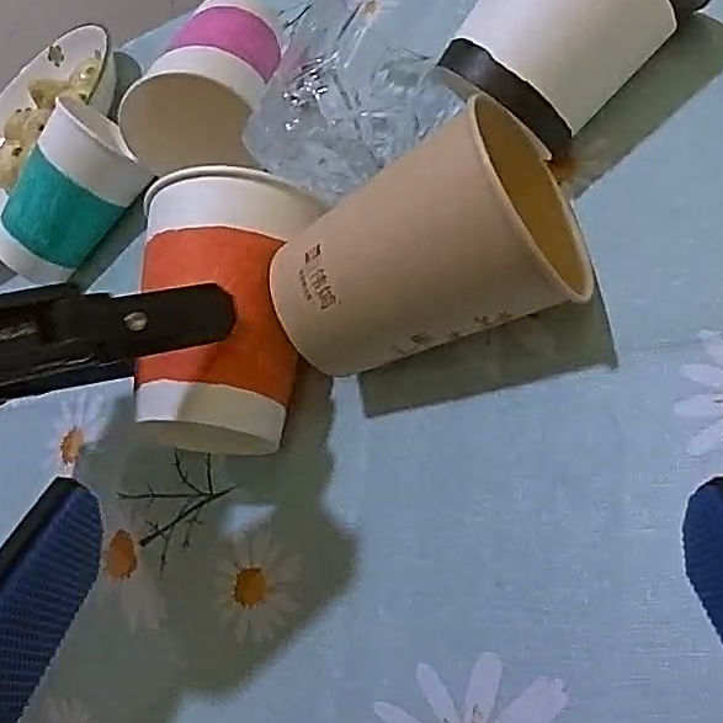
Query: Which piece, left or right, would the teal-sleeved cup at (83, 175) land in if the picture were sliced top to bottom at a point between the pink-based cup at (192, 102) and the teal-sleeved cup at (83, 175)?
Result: Left
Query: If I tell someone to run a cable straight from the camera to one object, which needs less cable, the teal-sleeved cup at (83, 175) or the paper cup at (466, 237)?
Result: The paper cup
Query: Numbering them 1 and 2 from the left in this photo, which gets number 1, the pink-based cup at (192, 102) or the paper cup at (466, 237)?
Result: The pink-based cup
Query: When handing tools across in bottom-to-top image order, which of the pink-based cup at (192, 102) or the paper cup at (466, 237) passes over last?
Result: The pink-based cup
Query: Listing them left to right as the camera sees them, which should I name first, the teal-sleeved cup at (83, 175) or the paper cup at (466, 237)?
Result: The teal-sleeved cup
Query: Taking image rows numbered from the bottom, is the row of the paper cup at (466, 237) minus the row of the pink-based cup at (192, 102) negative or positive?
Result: Negative
